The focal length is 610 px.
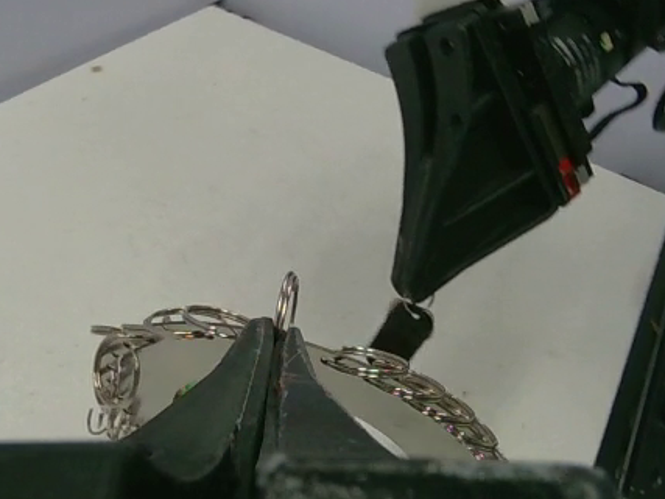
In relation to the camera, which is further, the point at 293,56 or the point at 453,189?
the point at 293,56

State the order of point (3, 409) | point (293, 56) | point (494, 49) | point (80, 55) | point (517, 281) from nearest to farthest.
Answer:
1. point (494, 49)
2. point (3, 409)
3. point (517, 281)
4. point (80, 55)
5. point (293, 56)

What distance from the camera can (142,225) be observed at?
1.880ft

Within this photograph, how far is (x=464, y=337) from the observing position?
0.54 m

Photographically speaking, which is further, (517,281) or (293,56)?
(293,56)

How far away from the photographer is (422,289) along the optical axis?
0.28 m

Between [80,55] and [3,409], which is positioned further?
[80,55]

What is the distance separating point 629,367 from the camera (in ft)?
1.81

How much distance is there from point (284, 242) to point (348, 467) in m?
0.56

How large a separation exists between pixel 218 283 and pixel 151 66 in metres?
0.38

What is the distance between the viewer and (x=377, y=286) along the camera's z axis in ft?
1.86

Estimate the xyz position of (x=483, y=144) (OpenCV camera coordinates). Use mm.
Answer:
(67, -46, 277)

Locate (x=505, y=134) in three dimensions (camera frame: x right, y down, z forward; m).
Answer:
(0.076, -0.050, 0.276)

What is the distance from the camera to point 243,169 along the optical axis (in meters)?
0.66

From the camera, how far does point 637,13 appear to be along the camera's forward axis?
28.3 cm

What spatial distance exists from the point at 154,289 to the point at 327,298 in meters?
0.15

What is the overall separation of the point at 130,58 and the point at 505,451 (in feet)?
2.12

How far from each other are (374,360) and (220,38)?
0.80 metres

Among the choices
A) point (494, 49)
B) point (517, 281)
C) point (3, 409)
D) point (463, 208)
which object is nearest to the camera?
point (494, 49)

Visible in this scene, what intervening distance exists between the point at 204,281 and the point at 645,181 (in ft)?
1.97

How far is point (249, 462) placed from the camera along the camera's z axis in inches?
2.83

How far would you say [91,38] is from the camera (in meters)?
0.77

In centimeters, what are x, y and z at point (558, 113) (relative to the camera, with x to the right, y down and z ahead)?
(9.6, -5.8, 27.0)
